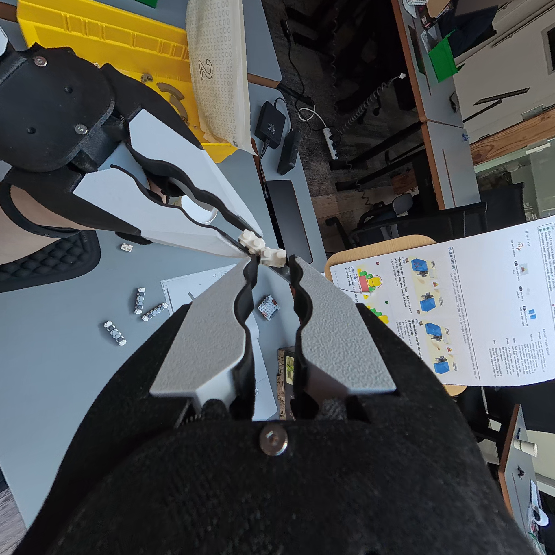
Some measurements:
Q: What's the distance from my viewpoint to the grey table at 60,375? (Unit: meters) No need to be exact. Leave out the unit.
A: 0.37
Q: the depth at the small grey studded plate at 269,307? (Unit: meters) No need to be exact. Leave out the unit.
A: 0.59
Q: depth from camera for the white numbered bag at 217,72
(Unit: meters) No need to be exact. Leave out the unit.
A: 0.40
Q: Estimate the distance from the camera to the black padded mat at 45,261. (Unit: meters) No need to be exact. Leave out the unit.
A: 0.35
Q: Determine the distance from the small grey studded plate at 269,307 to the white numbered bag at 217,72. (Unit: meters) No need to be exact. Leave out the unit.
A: 0.48
